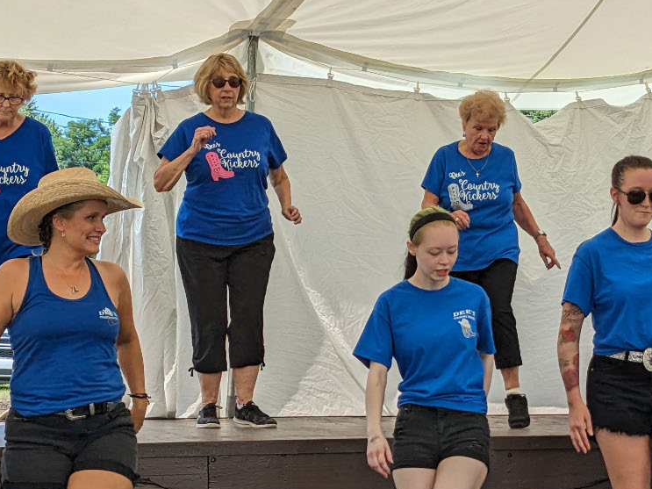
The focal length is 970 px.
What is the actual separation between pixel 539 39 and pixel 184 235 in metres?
2.92

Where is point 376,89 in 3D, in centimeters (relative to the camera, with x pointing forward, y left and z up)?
(618, -32, 99)

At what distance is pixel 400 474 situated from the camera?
326 cm

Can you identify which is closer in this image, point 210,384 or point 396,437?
point 396,437

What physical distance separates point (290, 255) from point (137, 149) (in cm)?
111

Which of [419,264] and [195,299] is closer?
[419,264]

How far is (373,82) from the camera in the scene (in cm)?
651

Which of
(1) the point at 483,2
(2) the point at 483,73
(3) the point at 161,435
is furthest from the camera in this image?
(2) the point at 483,73

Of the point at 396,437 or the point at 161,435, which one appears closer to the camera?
the point at 396,437

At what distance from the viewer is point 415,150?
625 cm

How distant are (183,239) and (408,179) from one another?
220cm

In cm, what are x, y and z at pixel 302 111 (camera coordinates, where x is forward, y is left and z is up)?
(598, 15, 82)

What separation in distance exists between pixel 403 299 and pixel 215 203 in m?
1.24

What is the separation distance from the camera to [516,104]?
6.95 m

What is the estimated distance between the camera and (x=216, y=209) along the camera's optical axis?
14.2 ft

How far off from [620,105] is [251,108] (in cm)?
269

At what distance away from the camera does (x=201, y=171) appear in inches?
171

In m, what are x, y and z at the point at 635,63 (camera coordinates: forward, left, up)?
(6.56, -2.07, 1.21)

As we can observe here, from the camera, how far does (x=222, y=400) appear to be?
571 cm

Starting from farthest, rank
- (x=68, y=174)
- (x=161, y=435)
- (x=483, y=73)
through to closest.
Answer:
(x=483, y=73) > (x=161, y=435) > (x=68, y=174)

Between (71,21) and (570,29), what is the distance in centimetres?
300

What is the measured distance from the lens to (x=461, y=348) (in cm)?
334

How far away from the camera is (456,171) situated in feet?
15.0
